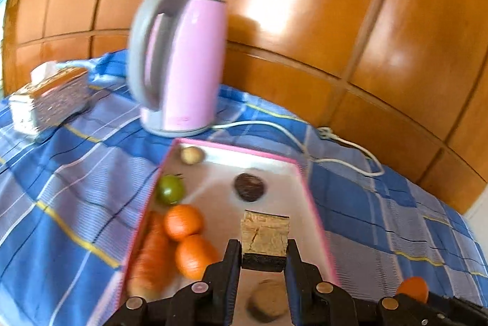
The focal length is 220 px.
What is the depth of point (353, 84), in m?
0.450
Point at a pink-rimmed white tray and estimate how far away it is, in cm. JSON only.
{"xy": [308, 197], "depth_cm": 27.7}
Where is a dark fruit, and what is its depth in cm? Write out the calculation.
Pixel: (249, 187)
Edges: (242, 173), (256, 200)
Span in pixels = sqrt((256 - 242)**2 + (200 - 173)**2) = 30 px
True span ~ 3.9 cm
Depth = focal length * true span / span in pixels = 220 * 3.9 / 30 = 28.6 cm
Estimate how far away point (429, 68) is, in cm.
37.0
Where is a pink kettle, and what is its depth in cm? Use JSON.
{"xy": [181, 62], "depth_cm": 26.0}
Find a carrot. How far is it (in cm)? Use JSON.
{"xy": [151, 260], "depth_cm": 15.4}
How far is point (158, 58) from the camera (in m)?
0.244
